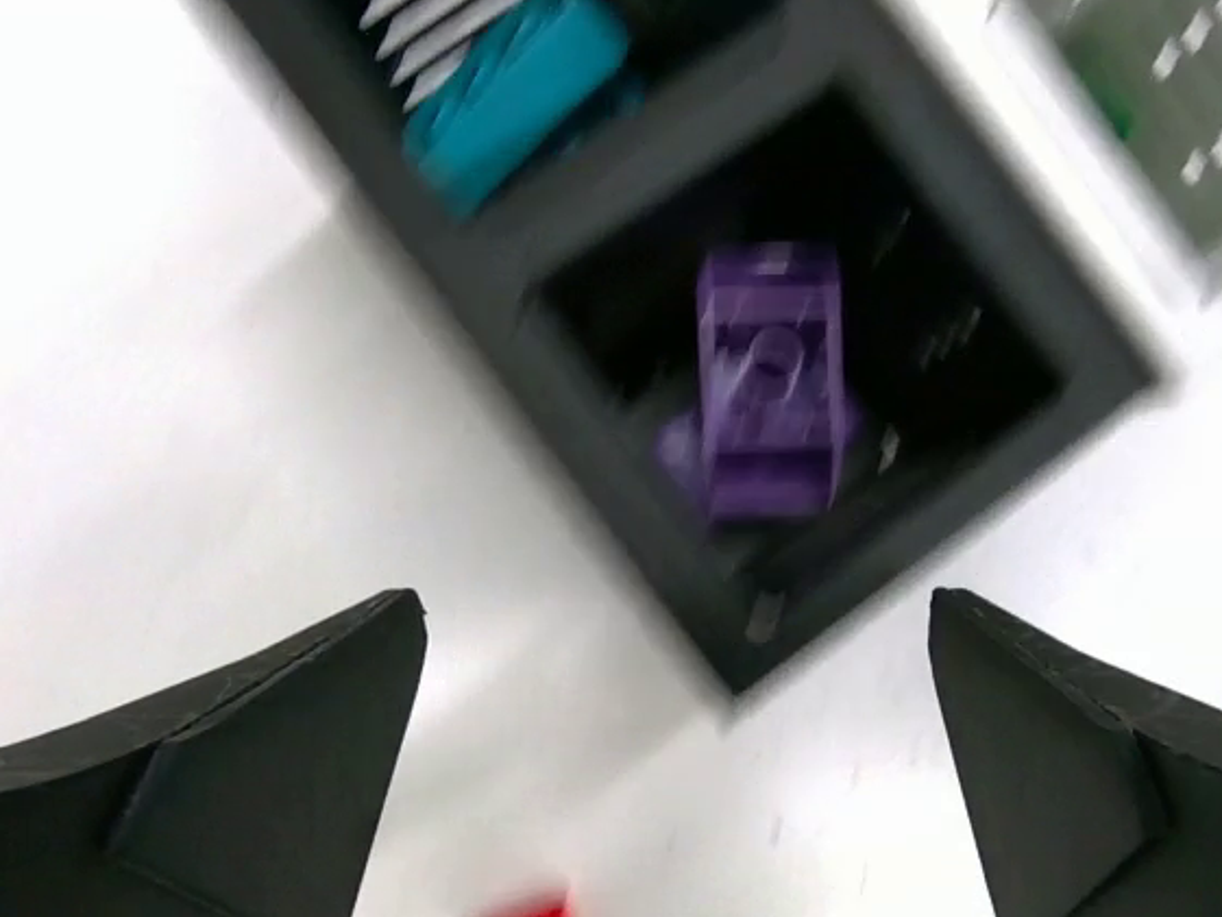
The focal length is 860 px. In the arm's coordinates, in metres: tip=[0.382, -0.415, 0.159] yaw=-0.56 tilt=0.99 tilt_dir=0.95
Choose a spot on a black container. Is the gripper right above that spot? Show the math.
Black container: pixel (796, 120)
Spot straight below the gripper: (668, 607)
Gap right in the picture ~ 0.026 m
Gap up in the picture ~ 0.094 m
Picture right, in the arm's axes = (cos(yaw), sin(yaw)) = (cos(-0.56), sin(-0.56)) = (0.847, -0.531)
Picture up, in the arm's axes = (-sin(yaw), cos(yaw)) = (0.531, 0.847)
Move = gap right * picture right + gap up * picture up = 0.026 * (0.847, -0.531) + 0.094 * (0.531, 0.847) = (0.072, 0.066) m
Target = tip + move = (0.382, -0.415) + (0.072, 0.066) = (0.454, -0.349) m
Length of the move = sqrt(0.072**2 + 0.066**2) = 0.098 m
Lined up (within 0.02 m)? 0.098 >= 0.02, so no
